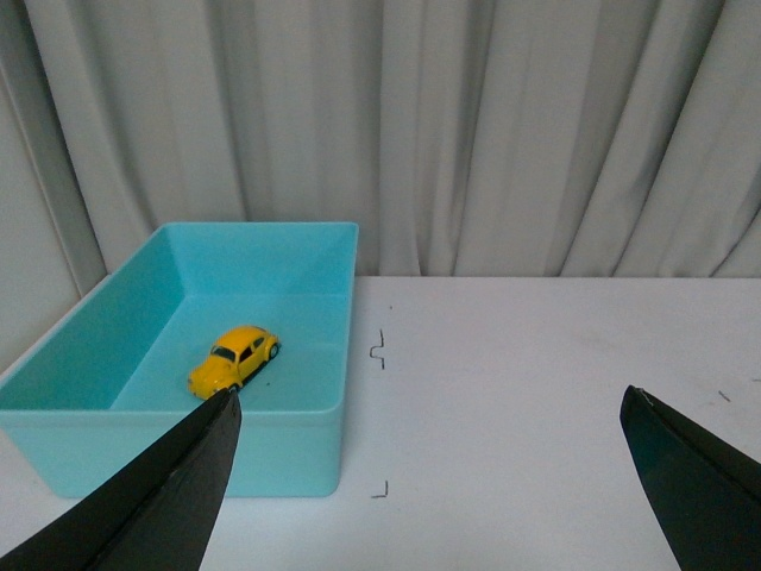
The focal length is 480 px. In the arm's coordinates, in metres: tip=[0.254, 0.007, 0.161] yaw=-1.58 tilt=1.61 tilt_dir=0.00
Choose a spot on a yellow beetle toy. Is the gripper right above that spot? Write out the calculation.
Yellow beetle toy: at (234, 361)
Going straight down, the gripper lands: below the picture
Gap right in the picture ≈ -0.137 m
Gap up in the picture ≈ 0.271 m
Picture right, in the arm's axes = (cos(yaw), sin(yaw)) = (cos(-1.58), sin(-1.58)) = (-0.009, -1.000)
Picture up, in the arm's axes = (-sin(yaw), cos(yaw)) = (1.000, -0.009)
Move = gap right · picture right + gap up · picture up = -0.137 · (-0.009, -1.000) + 0.271 · (1.000, -0.009) = (0.272, 0.135) m
Goal = tip + move = (0.254, 0.007) + (0.272, 0.135) = (0.526, 0.142) m
Length of the move = √(0.272² + 0.135²) = 0.304 m
Lined up (within 0.02 m)? 0.304 ≥ 0.02, so no
